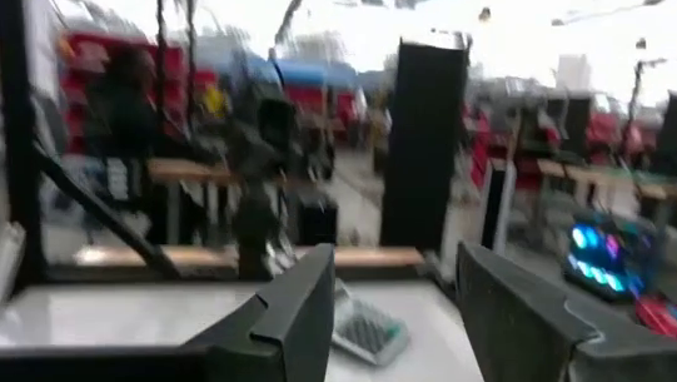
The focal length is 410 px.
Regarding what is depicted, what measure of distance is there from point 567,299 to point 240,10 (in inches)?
147.07

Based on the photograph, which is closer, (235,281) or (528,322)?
(528,322)

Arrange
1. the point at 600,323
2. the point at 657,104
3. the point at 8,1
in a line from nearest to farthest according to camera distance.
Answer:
1. the point at 600,323
2. the point at 8,1
3. the point at 657,104

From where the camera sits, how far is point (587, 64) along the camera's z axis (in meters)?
3.721

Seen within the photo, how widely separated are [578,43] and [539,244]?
1.931 meters

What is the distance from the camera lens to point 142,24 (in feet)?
8.486

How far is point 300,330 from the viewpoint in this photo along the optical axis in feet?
0.244

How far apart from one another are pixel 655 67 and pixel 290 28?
3.129 metres

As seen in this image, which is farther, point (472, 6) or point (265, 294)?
point (472, 6)

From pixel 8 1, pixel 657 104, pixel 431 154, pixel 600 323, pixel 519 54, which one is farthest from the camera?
pixel 519 54

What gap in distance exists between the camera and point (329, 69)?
3.981 meters

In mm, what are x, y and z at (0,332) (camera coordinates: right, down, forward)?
(-452, 190, 555)

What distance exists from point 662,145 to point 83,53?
12.188ft

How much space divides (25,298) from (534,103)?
389.6cm

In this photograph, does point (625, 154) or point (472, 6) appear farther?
point (472, 6)

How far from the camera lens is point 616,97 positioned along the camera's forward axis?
11.662 feet

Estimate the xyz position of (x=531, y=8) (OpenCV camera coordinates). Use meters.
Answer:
(1.895, -1.795, 3.945)

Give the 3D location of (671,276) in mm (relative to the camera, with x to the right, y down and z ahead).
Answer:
(2684, 686, 3131)

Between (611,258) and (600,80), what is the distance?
73.35 inches

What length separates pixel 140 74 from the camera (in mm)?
2115

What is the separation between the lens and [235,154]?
50.1 cm

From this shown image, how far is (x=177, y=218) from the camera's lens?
205.7 centimetres

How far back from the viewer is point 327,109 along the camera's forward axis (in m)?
4.016
